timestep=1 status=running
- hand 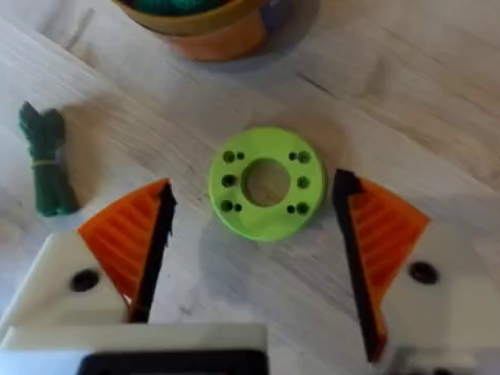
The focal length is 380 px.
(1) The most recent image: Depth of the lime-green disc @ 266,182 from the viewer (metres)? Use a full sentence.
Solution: Along the camera's viewing axis, the lime-green disc @ 266,182 is 0.319 meters out.
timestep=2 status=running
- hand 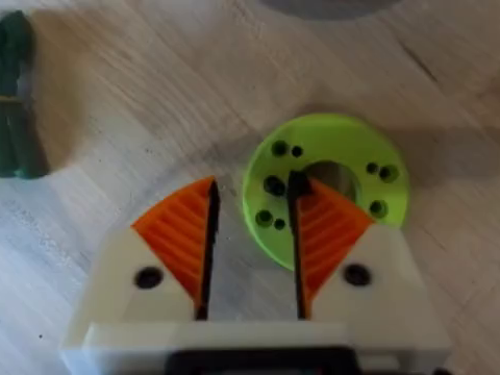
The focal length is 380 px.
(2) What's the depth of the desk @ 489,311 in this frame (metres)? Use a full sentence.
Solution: The desk @ 489,311 sits 0.238 meters from the camera.
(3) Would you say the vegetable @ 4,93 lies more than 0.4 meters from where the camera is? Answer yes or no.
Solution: No.
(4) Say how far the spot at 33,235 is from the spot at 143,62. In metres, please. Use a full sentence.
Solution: Taking depth into account, the spot at 33,235 and the spot at 143,62 are 0.133 meters apart.
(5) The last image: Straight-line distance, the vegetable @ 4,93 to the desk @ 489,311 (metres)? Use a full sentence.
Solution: The 3D distance between the vegetable @ 4,93 and the desk @ 489,311 comes to 0.320 meters.
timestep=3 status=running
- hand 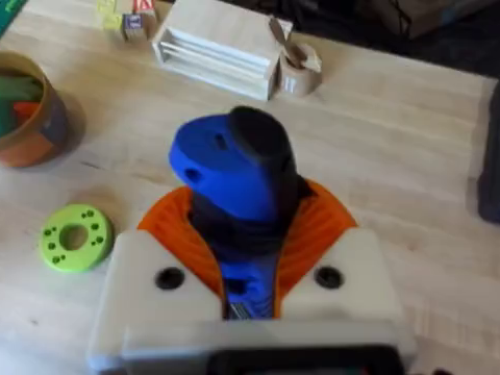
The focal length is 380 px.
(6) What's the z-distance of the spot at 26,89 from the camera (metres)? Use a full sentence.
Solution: The distance from the camera to the spot at 26,89 is 0.535 meters.
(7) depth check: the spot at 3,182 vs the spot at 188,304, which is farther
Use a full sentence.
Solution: Ranking the spot at 3,182 and the spot at 188,304 by depth, the farther comes out as the spot at 3,182.
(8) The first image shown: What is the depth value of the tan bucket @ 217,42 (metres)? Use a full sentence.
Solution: Seen from the camera, the tan bucket @ 217,42 lies at a depth of 0.284 meters.
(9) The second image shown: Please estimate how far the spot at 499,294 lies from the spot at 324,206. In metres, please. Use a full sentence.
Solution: The distance of the spot at 499,294 from the spot at 324,206 is about 0.146 meters.
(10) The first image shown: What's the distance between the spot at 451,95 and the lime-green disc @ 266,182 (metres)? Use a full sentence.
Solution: Going straight from the spot at 451,95 to the lime-green disc @ 266,182 covers 0.171 meters.
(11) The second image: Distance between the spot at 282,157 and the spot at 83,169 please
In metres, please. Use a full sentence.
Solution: Going straight from the spot at 282,157 to the spot at 83,169 covers 0.129 meters.
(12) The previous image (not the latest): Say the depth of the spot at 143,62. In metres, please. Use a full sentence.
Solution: The z-distance from the camera to the spot at 143,62 is 0.241 meters.
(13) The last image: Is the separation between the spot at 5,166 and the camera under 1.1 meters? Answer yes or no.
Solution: Yes.
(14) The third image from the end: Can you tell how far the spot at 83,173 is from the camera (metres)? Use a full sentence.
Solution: In camera coordinates, the spot at 83,173 has a depth of 0.351 meters.
